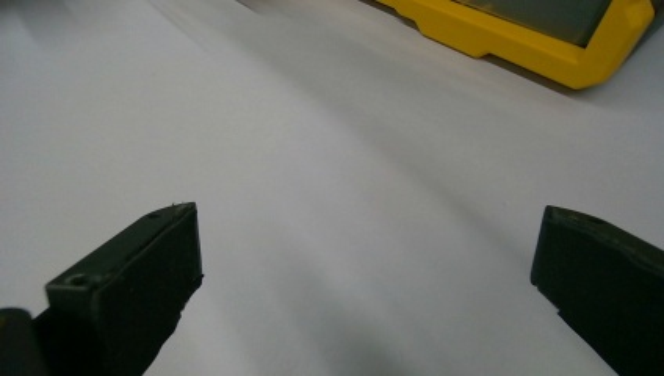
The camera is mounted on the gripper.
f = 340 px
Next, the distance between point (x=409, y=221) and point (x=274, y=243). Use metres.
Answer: 0.068 metres.
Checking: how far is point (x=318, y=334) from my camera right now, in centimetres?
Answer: 14.3 centimetres.
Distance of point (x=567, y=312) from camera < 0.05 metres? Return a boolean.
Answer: False
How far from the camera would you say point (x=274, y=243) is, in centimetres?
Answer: 17.0 centimetres.
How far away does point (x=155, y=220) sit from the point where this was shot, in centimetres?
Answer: 7.9 centimetres.
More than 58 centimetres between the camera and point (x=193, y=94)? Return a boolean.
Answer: False
